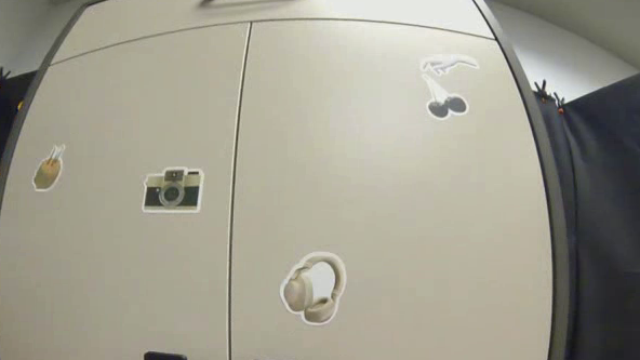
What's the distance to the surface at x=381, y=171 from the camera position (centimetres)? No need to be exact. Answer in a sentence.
In camera coordinates, the surface at x=381, y=171 has a depth of 26 cm.

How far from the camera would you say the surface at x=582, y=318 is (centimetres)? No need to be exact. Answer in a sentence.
The distance from the camera to the surface at x=582, y=318 is 68 cm.

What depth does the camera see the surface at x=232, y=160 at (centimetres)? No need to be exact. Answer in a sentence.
The camera's distance to the surface at x=232, y=160 comes out to 26 cm.

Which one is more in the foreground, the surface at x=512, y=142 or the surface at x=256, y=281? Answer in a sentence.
Looking at the surface at x=512, y=142 and the surface at x=256, y=281, what sits nearer the lens is the surface at x=256, y=281.

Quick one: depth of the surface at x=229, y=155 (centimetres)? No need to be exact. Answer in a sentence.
Measured from the camera, the surface at x=229, y=155 is 26 cm away.

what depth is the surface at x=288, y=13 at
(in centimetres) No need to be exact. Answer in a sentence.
The range from the camera to the surface at x=288, y=13 is 33 cm.

